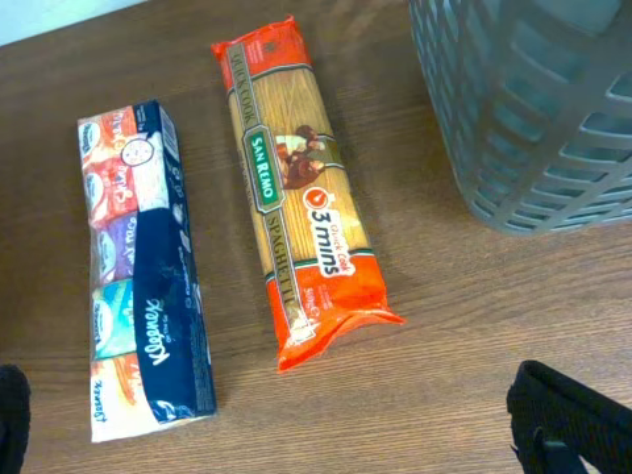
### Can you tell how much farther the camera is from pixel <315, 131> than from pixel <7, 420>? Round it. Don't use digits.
twenty-seven centimetres

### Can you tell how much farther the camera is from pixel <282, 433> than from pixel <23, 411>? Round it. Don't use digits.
twenty-two centimetres

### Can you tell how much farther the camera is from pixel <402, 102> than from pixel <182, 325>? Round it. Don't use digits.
nine centimetres

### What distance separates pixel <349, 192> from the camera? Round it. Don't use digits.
thirty-four centimetres

